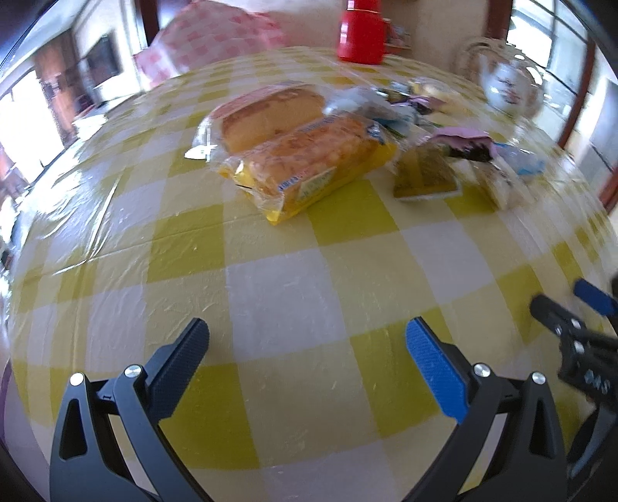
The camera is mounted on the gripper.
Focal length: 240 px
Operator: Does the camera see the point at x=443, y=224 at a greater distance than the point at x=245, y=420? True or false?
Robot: true
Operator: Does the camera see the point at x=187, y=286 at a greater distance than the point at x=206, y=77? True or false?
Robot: false
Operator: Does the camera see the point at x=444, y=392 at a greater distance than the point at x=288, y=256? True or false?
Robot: false
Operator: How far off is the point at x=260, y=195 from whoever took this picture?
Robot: 14.5 centimeters
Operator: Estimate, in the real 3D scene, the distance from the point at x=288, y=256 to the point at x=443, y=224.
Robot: 11.6 centimeters
